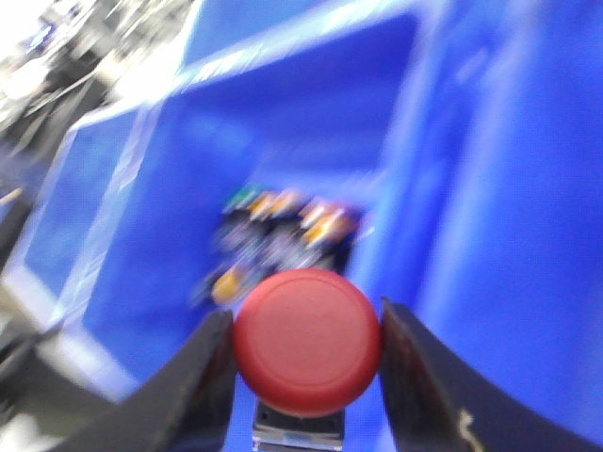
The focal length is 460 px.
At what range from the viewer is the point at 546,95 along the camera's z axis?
22.4 cm

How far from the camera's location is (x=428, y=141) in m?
0.25

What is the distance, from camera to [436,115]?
261 mm

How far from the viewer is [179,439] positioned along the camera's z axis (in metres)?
0.07

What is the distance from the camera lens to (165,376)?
0.08 metres

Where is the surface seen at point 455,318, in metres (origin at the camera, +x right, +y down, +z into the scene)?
(0.062, 0.042, 0.191)

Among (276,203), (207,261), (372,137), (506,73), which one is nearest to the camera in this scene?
(506,73)

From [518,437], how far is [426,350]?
27mm

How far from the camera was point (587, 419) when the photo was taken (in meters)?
0.26

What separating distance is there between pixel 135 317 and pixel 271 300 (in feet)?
1.53

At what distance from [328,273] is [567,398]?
0.779 feet

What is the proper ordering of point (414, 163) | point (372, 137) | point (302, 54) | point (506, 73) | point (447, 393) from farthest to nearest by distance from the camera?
point (372, 137), point (302, 54), point (414, 163), point (506, 73), point (447, 393)

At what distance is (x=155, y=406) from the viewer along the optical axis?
74mm

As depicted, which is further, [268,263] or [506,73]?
[268,263]

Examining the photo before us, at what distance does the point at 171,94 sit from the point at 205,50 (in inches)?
3.60

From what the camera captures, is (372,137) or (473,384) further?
(372,137)

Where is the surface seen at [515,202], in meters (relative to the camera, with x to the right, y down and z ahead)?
(0.098, -0.006, 0.216)

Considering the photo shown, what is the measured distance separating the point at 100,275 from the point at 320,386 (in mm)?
464

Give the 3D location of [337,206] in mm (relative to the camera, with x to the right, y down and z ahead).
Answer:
(32, -9, 452)

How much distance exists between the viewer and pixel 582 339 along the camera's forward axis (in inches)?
11.03

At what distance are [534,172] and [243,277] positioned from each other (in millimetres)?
346

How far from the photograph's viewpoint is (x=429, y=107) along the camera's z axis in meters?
0.25

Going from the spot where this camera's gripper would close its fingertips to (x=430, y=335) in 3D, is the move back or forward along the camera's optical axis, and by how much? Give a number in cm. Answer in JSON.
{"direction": "back", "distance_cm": 2.1}

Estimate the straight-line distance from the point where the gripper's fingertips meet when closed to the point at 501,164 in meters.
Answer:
0.14

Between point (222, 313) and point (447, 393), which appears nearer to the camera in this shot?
point (447, 393)

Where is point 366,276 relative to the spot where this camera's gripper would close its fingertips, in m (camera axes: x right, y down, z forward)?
(0.029, -0.003, 0.105)

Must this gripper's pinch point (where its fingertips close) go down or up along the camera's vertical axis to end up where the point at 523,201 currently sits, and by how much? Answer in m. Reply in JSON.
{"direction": "up", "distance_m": 0.039}
